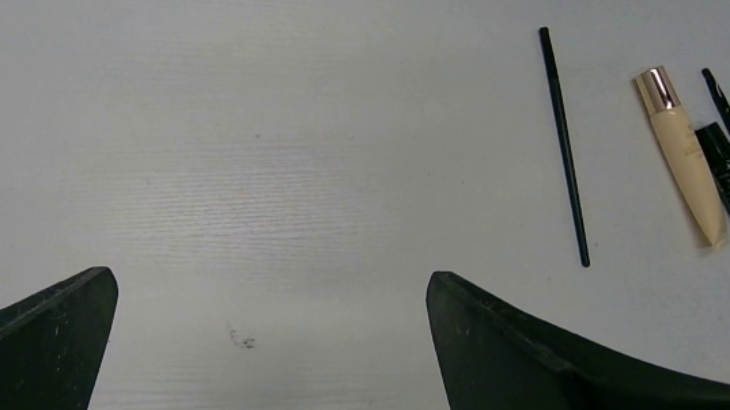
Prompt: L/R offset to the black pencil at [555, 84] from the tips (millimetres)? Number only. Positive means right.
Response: +180

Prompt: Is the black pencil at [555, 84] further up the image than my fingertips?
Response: yes

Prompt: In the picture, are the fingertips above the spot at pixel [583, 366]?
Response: yes

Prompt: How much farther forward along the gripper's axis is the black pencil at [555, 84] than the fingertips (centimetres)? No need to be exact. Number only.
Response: 21

